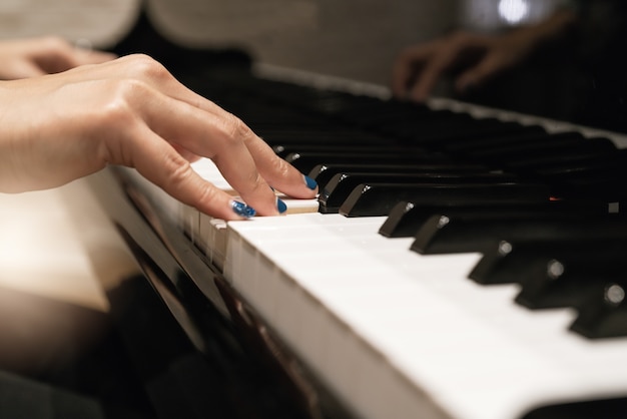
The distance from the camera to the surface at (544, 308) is 34.9 centimeters.
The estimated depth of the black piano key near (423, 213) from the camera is 42.6 centimeters.
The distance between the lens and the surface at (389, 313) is 34.5 centimeters.
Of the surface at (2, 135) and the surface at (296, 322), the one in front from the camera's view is the surface at (296, 322).
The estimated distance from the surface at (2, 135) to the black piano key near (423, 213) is 18.4 centimeters.
